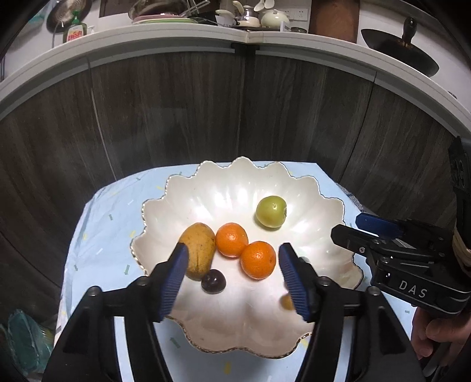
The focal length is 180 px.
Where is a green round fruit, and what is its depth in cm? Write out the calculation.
Position in the image: (270, 212)
Endpoints: (270, 227), (271, 195)
Span in the image = sqrt((271 - 270)**2 + (227 - 195)**2) = 32 px
True span ~ 4.7 cm
Distance = focal length * true span / span in the image = 180 * 4.7 / 32 = 26.4 cm
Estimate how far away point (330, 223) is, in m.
0.24
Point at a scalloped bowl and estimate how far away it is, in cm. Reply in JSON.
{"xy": [246, 317], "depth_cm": 17.6}
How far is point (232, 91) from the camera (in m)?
0.50
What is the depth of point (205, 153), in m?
0.57
